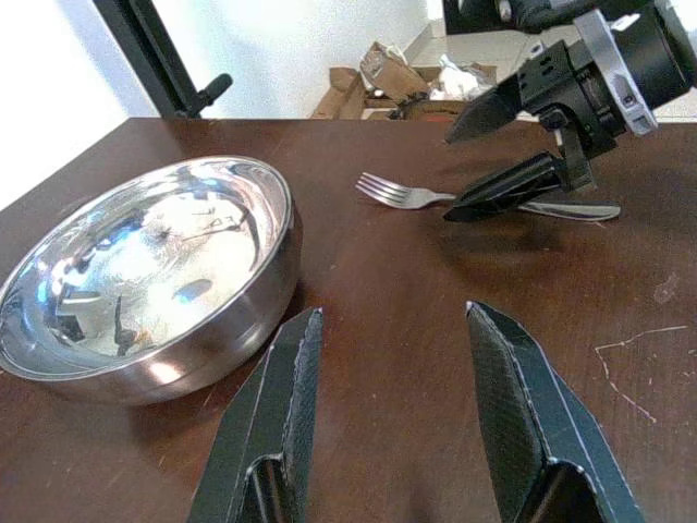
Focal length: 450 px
> Find the real distance, not the image one, between the spot at [68, 312] and the spot at [505, 448].
27.3 cm
> Work out how far the spot at [90, 211] is from the camera's viewpoint.
29.9 cm
> Depth comparison between the spot at [68, 312] and the spot at [672, 426]: which is farther?
the spot at [68, 312]
> How far from the camera would you say the spot at [243, 368] is?
24.7 cm
> How much distance separates the camera from the spot at [58, 204]?
48.6 cm
